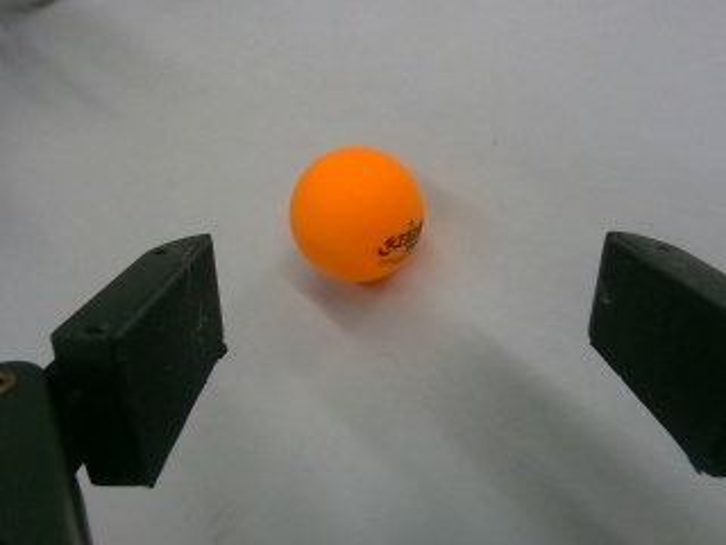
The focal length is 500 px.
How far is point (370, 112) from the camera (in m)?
0.199
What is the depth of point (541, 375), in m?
0.131
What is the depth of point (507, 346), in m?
0.137
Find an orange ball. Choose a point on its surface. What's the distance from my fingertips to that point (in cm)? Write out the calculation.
Where the fingertips would meet: pixel (410, 301), depth ≈ 11.2 cm
Orange ball: pixel (357, 214), depth ≈ 13.0 cm
Forward = object depth - fingertip depth = 13.0 - 11.2 = 1.8 cm
Right of the fingertips ≈ -1.2 cm
Down from the fingertips ≈ -2.2 cm
Distance = √(forward² + right² + down²) = √(1.8² + (-1.2)² + (-2.2)²) = 3.1 cm
